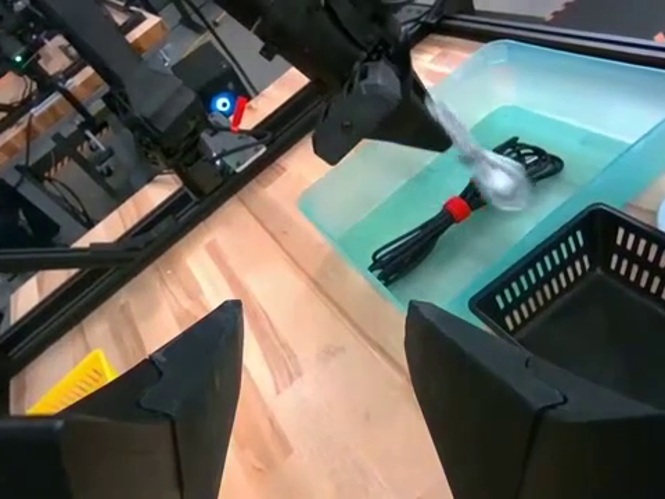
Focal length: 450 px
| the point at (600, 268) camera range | 33.1 centimetres |
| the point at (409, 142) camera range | 32.2 centimetres |
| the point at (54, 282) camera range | 62.0 centimetres |
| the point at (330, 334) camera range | 39.2 centimetres |
